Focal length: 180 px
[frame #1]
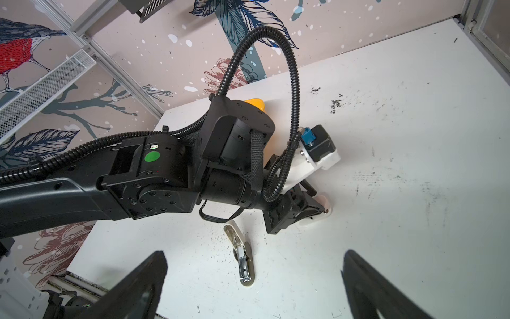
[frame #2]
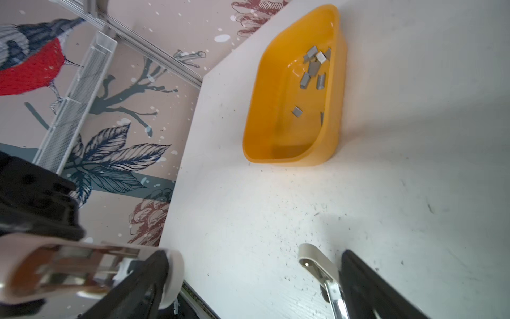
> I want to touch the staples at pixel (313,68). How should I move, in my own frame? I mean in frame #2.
Right 11.5 cm, up 7.5 cm, forward 30.9 cm.
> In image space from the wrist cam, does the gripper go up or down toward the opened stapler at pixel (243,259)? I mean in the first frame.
Down.
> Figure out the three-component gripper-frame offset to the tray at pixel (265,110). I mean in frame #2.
Right 2.7 cm, up 0.1 cm, forward 30.5 cm.
